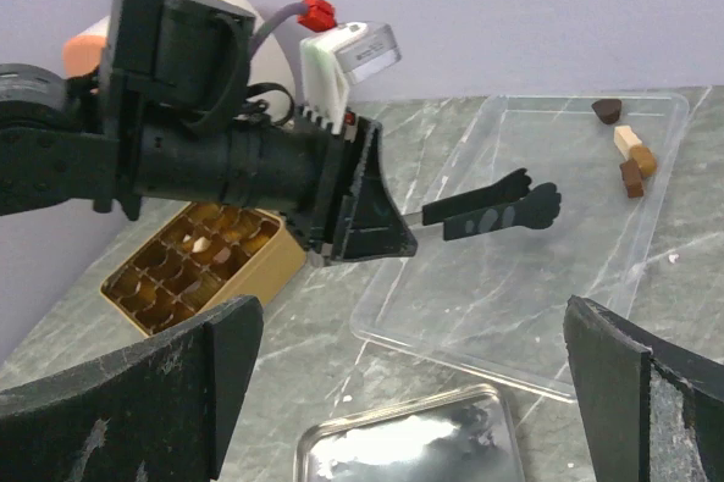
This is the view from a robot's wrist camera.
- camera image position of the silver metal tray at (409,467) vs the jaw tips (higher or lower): lower
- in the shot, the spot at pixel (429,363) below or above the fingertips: below
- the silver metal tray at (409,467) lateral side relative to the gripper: left
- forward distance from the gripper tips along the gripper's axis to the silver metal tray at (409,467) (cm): 5.1
